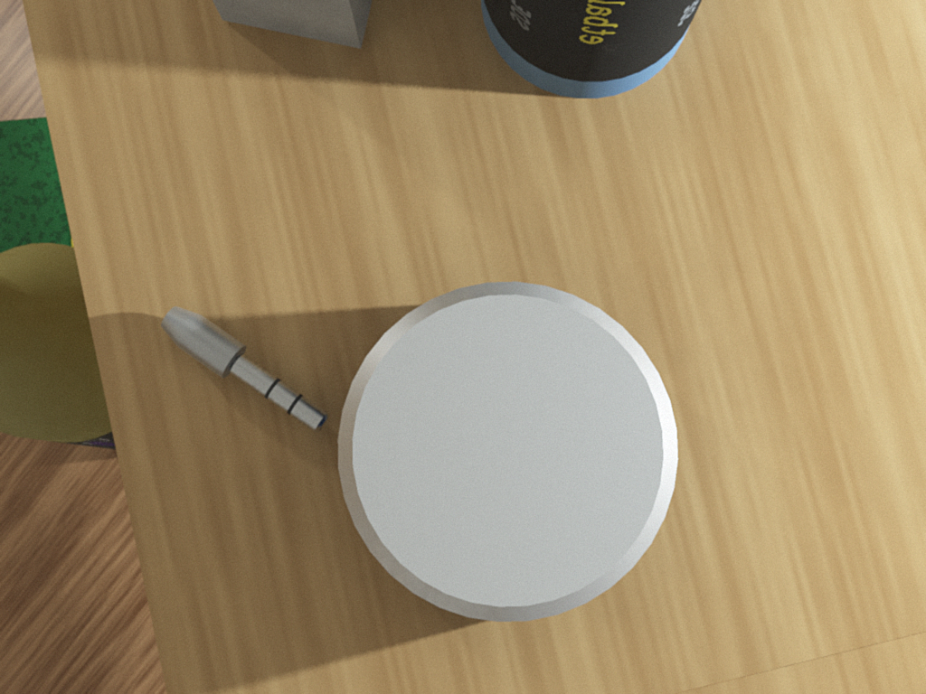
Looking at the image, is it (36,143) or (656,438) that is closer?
(656,438)

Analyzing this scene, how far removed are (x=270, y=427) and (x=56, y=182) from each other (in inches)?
14.30

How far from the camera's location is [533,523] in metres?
0.310

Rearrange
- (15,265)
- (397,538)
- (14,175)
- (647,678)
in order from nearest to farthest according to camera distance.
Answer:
(397,538) → (647,678) → (15,265) → (14,175)

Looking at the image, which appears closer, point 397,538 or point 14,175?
point 397,538

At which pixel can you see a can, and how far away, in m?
(507,451), 0.312 m

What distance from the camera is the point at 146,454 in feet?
1.139

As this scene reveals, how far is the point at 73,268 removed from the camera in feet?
1.543

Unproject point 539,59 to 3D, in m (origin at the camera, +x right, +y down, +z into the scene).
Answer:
(0.020, -0.077, 0.337)

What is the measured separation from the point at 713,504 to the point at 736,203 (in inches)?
3.31

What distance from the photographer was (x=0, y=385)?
0.444 m

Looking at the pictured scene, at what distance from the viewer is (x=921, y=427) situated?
34.7 centimetres

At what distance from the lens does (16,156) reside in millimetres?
658

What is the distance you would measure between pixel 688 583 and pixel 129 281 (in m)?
0.175

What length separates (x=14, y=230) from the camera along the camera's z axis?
0.654 metres

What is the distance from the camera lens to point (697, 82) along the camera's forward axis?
1.177 ft

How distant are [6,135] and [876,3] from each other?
0.465 meters

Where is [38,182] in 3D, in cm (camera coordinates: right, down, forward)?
(-22.0, -8.5, 65.6)
